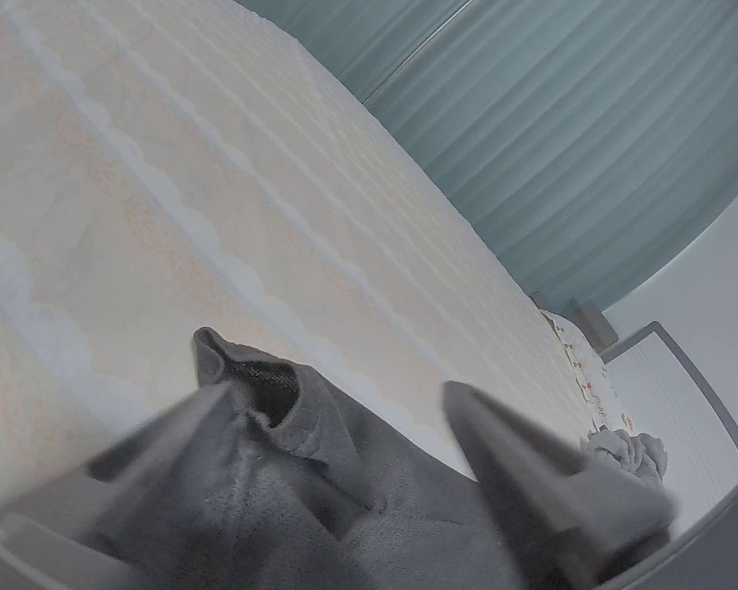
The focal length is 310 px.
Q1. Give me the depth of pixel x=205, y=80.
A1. Pixel x=205, y=80 sits about 20.0 centimeters away.

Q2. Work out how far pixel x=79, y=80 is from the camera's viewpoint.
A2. Looks like 9.4 centimeters.

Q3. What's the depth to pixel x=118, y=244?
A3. Approximately 9.1 centimeters.

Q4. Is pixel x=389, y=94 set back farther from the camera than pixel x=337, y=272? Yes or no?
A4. yes

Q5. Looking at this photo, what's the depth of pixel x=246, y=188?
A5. Pixel x=246, y=188 sits about 17.2 centimeters away.

